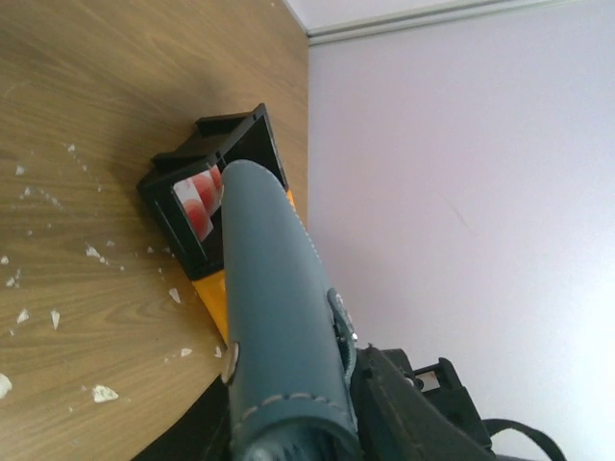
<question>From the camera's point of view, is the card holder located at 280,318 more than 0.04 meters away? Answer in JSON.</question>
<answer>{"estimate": true}</answer>
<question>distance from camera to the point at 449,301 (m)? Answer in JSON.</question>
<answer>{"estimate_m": 0.750}</answer>
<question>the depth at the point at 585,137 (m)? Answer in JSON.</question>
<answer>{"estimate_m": 0.669}</answer>
